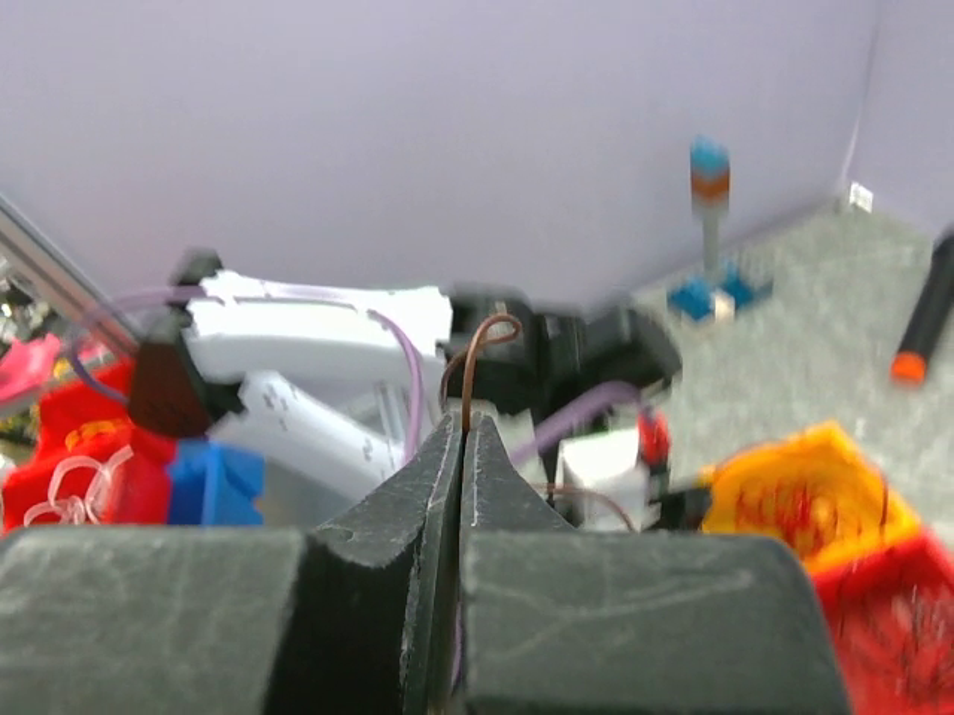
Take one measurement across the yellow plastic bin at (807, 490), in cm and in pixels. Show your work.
Physical span ≈ 12.3 cm
Opposite edges: (779, 443), (828, 568)
Span in the image = √((828 − 779)² + (568 − 443)²) = 134 px
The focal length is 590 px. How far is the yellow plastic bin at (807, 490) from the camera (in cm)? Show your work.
Depth = focal length × physical span / span in the image = 590 × 12.3 / 134 = 54.2 cm
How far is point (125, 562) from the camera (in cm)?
3.3
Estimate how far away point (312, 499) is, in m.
0.801
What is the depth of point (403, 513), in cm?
8.4
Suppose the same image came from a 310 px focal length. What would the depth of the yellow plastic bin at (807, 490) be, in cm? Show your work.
Depth = focal length × physical span / span in the image = 310 × 12.3 / 134 = 28.5 cm
